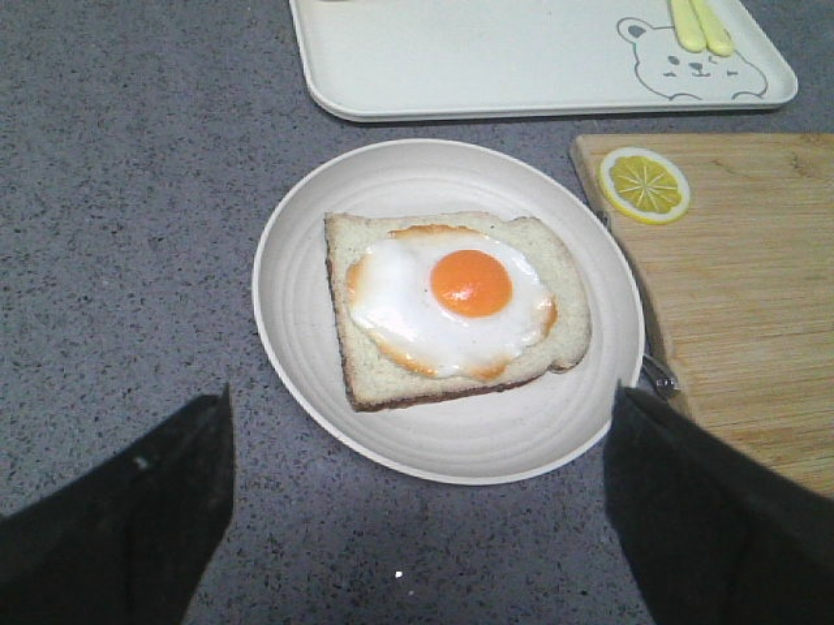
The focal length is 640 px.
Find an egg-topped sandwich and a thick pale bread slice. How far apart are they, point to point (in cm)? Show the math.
Egg-topped sandwich: at (456, 305), depth ≈ 31.4 cm
Thick pale bread slice: at (378, 384), depth ≈ 29.4 cm
Difference across the image ≈ 5.2 cm
Depth difference = 31.4 - 29.4 = 2.0 cm
Total distance = √(difference across the image² + depth difference²) = √(5.2² + 2.0²) = 5.6 cm
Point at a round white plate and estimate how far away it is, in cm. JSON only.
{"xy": [514, 435], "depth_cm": 30.6}
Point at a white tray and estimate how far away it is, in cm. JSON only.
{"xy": [383, 59], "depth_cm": 44.3}
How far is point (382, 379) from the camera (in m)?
0.29
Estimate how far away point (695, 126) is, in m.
0.47
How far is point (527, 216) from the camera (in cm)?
37.4
